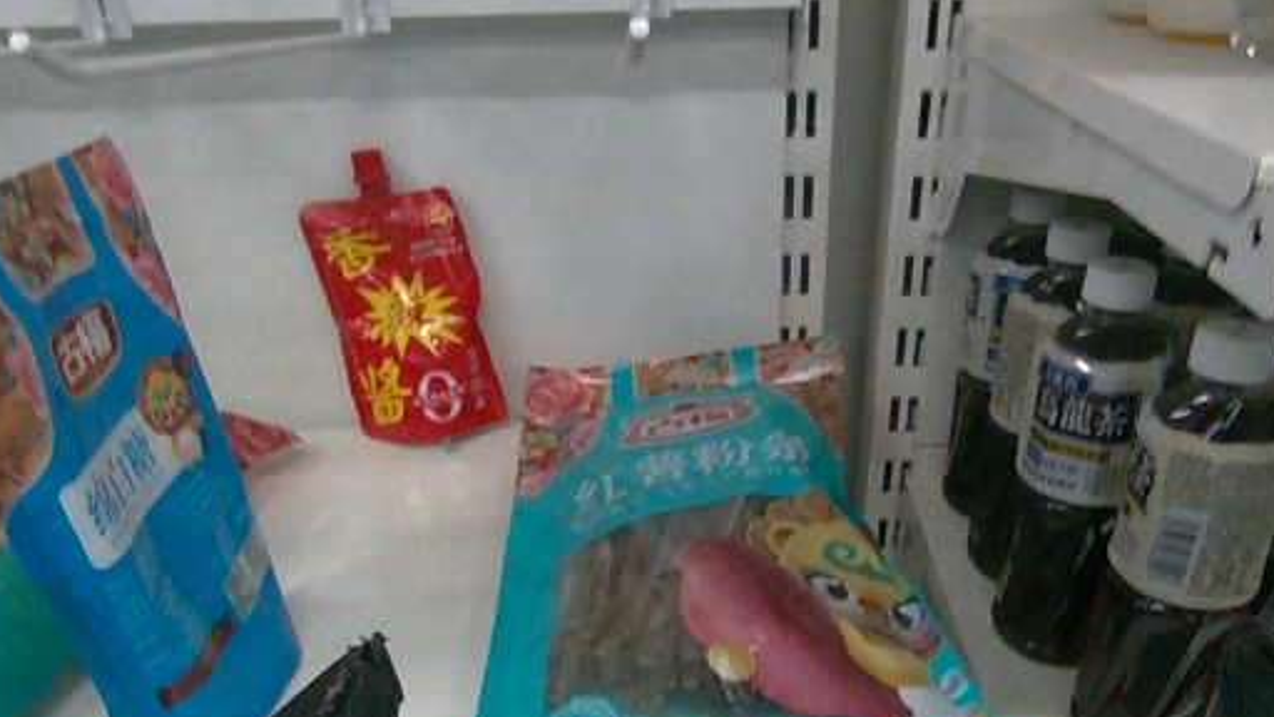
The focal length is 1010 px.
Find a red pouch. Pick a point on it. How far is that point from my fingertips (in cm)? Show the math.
Where the fingertips would meet: pixel (799, 688), depth ≈ 10.0 cm
Red pouch: pixel (404, 314), depth ≈ 59.7 cm
Ahead = object depth - fingertip depth = 59.7 - 10.0 = 49.7 cm
Right of the fingertips ≈ -19.2 cm
Down from the fingertips ≈ -11.1 cm
Straight-line distance = √(ahead² + right² + down²) = √(49.7² + (-19.2)² + (-11.1)²) = 54.4 cm
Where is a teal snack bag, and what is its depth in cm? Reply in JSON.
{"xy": [740, 636], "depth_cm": 39.4}
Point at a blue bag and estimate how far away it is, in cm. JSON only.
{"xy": [105, 439], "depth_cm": 34.8}
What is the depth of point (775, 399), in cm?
57.6
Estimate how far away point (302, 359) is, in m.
0.628
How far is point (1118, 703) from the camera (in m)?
0.442
